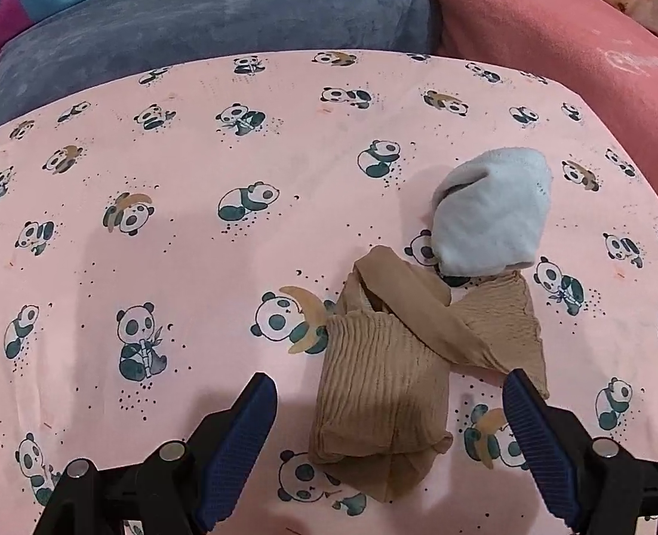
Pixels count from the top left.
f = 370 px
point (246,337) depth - 15 cm
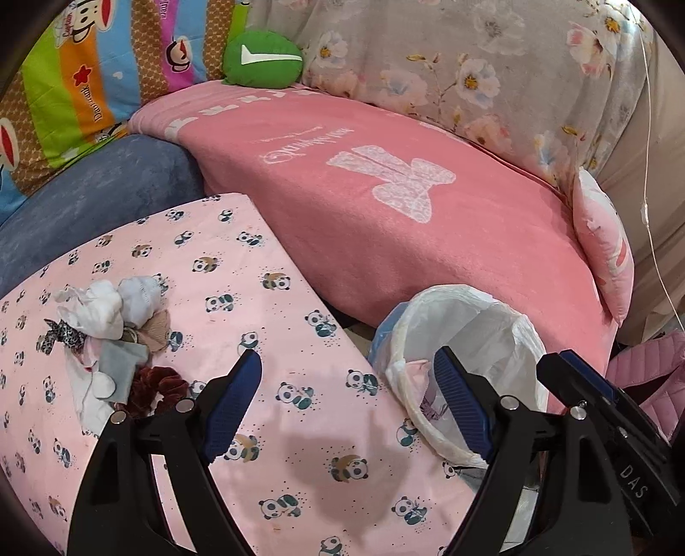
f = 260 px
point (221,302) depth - 28 cm
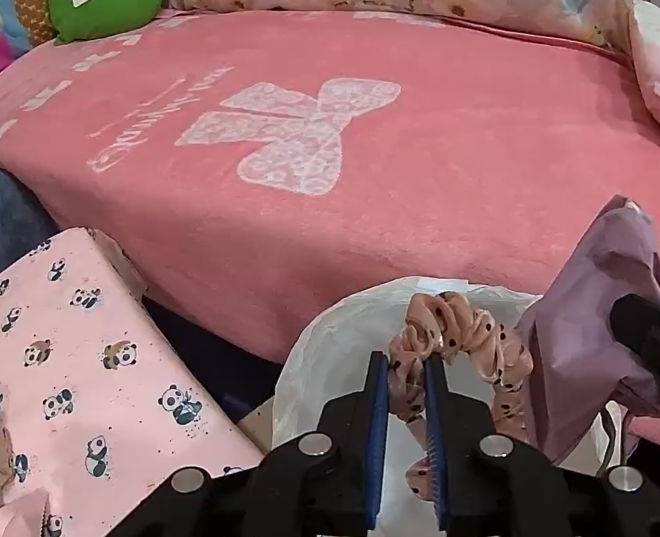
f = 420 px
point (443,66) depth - 59 cm
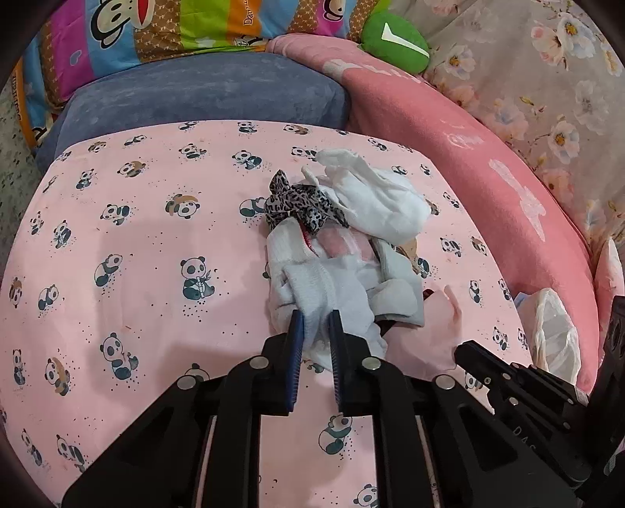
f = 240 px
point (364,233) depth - 19 cm
